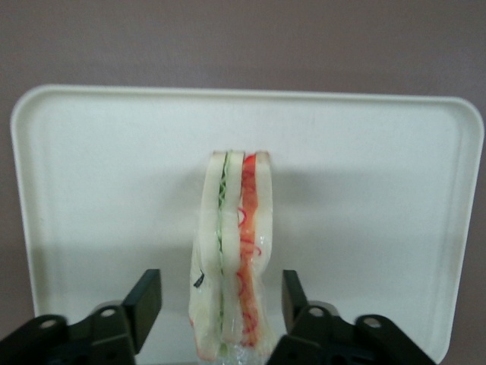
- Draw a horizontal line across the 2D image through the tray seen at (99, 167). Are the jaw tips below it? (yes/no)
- Yes.
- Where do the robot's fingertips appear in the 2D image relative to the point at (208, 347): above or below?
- In the 2D image, the robot's fingertips are above the point at (208, 347).
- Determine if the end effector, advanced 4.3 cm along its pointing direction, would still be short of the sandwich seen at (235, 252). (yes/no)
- no
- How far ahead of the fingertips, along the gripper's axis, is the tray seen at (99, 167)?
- 8 cm or so.
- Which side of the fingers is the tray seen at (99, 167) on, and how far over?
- Looks like 10 cm to the left.
